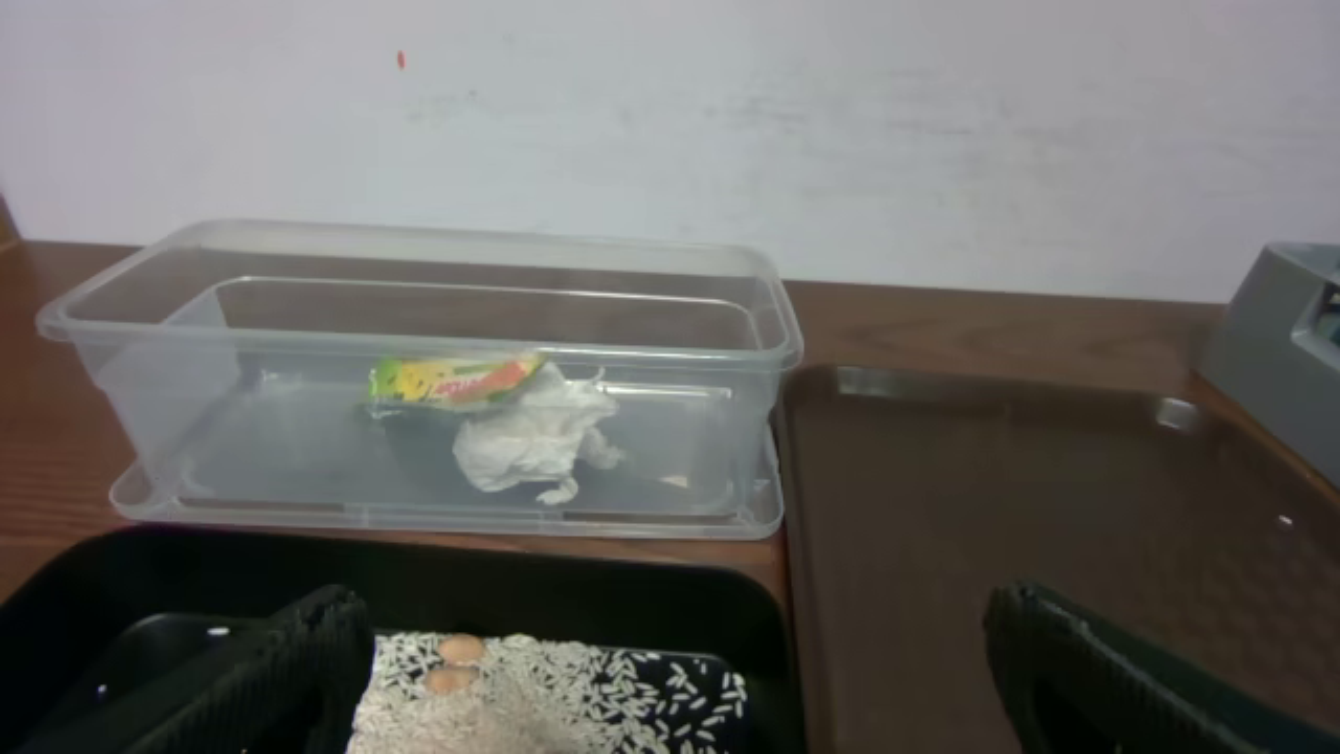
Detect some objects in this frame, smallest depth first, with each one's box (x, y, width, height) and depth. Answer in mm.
black plastic tray: [0, 528, 804, 224]; 265 mm
clear plastic container: [38, 220, 764, 318]; 287 mm
yellow snack wrapper: [368, 354, 176, 57]; 301 mm
white crumpled tissue: [452, 362, 172, 143]; 320 mm
brown tray: [781, 367, 559, 387]; 370 mm
gray device: [1198, 243, 142, 243]; 453 mm

